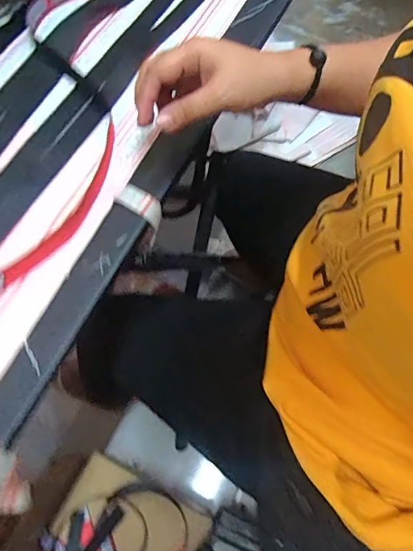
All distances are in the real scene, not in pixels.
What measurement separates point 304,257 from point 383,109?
15.1 cm

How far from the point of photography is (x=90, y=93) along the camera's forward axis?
0.455 m

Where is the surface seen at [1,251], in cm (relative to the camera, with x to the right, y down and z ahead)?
(-17.2, -2.4, 37.9)

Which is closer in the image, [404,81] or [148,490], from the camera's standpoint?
[404,81]

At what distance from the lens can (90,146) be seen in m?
0.425

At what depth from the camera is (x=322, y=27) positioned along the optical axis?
1.533 m

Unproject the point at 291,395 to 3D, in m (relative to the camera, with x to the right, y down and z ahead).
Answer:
(0.069, 0.092, 0.339)

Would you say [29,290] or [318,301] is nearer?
[318,301]

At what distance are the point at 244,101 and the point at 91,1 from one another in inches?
12.54

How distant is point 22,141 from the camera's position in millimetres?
430

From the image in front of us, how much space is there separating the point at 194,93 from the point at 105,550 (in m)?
0.716

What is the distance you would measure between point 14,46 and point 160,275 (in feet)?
1.016

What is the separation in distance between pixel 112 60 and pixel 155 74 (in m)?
0.183

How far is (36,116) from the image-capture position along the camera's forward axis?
0.440 m

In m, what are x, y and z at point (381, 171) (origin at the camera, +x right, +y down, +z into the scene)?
(0.095, -0.057, 0.213)

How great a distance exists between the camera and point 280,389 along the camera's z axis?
34.4 centimetres

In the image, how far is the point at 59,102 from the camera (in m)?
0.449

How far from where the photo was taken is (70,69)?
470 mm

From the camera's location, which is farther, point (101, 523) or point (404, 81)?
point (101, 523)

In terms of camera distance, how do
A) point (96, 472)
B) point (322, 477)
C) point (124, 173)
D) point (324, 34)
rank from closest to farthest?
point (322, 477), point (124, 173), point (96, 472), point (324, 34)

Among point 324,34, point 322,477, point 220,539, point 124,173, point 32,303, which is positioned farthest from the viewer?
point 324,34

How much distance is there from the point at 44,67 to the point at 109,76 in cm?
7.6

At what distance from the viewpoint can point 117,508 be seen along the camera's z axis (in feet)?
2.431
